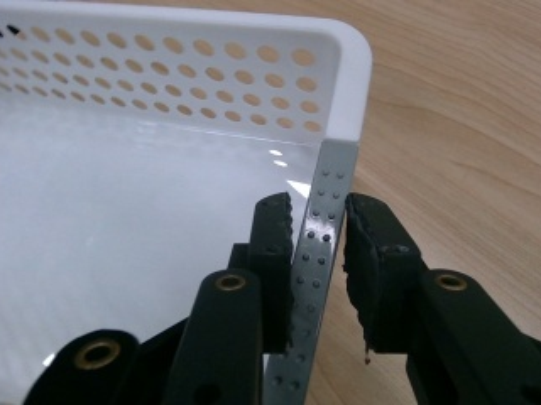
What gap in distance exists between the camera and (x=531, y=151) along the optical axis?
17.0cm

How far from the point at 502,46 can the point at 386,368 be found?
0.179 meters

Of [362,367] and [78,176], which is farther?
[78,176]

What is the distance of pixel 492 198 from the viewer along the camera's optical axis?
0.166 meters

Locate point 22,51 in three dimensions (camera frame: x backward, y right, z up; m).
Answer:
(-0.195, -0.128, 0.078)

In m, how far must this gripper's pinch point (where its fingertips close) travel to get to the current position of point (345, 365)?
0.078

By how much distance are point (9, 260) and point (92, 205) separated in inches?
2.01

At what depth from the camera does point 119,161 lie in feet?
0.686

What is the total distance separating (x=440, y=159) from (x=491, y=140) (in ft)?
0.087

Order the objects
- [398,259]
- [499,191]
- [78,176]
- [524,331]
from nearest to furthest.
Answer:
[398,259], [524,331], [499,191], [78,176]

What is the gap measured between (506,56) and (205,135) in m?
0.168

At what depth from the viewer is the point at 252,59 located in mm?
145

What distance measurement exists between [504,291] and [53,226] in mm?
224

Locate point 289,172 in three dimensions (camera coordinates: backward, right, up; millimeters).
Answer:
(-182, 10, 15)

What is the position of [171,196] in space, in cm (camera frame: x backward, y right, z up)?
(-19.3, -5.1, 0.3)

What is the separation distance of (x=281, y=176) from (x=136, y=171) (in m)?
0.082

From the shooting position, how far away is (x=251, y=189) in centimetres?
18.4

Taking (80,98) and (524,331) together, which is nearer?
(524,331)

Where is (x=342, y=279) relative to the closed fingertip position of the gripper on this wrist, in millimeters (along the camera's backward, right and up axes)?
(-55, 19, -29)

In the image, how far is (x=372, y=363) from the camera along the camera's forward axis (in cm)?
15.2

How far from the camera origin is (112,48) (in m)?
0.173

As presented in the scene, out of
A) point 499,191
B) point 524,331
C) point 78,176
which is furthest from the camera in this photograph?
point 78,176

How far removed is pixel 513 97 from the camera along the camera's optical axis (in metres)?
0.182

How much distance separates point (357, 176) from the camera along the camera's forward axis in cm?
18.4

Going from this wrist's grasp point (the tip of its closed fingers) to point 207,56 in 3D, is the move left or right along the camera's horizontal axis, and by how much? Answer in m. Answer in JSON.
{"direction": "left", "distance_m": 0.041}

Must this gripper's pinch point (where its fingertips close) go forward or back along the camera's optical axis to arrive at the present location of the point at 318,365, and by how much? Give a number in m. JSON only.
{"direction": "forward", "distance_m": 0.045}

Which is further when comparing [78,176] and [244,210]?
[78,176]
